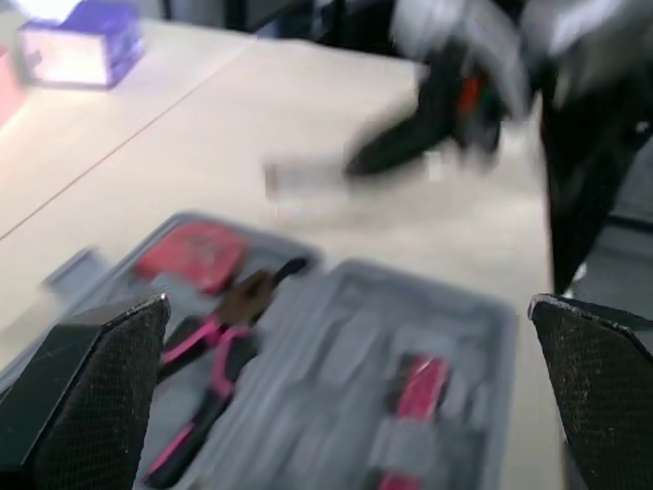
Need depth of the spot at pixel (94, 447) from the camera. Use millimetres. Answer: ~67mm
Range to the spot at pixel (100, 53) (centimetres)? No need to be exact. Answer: ~56cm
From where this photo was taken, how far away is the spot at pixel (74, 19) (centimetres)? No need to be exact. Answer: ~57cm
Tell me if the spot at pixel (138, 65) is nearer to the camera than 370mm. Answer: No
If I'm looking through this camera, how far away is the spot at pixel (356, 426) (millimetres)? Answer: ~264mm
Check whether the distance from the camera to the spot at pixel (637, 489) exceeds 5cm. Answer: Yes
